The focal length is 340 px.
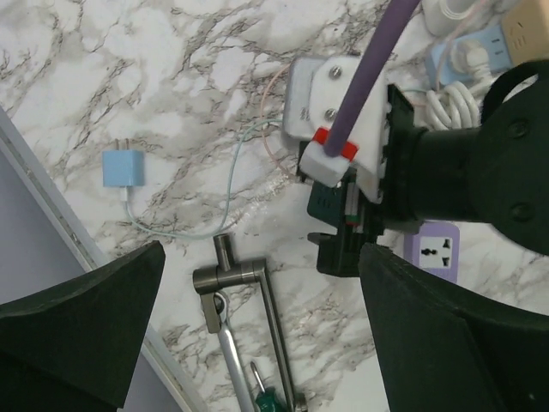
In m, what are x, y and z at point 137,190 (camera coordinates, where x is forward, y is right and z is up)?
(0.414, -0.172, 0.025)

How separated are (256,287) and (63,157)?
0.292 meters

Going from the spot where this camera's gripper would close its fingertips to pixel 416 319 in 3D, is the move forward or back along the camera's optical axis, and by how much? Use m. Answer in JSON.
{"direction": "back", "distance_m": 0.058}

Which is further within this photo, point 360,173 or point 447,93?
point 447,93

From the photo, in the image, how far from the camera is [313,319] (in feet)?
1.330

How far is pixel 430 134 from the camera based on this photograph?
19.8 centimetres

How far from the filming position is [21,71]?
1.373ft

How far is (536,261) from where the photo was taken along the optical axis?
1.252 ft

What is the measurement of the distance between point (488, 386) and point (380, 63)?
3.59 inches

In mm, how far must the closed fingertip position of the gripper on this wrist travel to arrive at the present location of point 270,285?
246

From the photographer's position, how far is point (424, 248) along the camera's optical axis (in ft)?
1.181

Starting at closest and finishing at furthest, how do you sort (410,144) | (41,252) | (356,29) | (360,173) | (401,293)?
(401,293) → (360,173) → (410,144) → (356,29) → (41,252)

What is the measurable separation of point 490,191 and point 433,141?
0.281ft

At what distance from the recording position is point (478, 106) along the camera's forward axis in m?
0.336

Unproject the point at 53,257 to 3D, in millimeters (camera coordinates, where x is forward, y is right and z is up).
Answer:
(430, -289, -62)

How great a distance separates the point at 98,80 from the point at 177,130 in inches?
4.69

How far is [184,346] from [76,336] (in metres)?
0.370

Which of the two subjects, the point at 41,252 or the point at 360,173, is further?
the point at 41,252

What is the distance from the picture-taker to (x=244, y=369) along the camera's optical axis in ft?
1.353

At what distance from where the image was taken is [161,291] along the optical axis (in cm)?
41.8

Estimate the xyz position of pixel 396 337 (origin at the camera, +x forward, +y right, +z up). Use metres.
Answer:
(0.105, 0.038, -0.040)

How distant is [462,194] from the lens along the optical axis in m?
0.178

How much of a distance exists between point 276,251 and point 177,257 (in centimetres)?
12.3

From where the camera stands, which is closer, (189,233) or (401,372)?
(401,372)

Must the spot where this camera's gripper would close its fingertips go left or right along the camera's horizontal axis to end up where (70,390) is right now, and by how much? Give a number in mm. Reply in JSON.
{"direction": "left", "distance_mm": 44}

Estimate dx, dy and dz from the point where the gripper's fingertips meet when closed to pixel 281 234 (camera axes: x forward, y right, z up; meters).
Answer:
(0.254, 0.012, -0.011)

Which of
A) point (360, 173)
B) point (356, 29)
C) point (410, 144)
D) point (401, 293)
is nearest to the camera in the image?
point (401, 293)
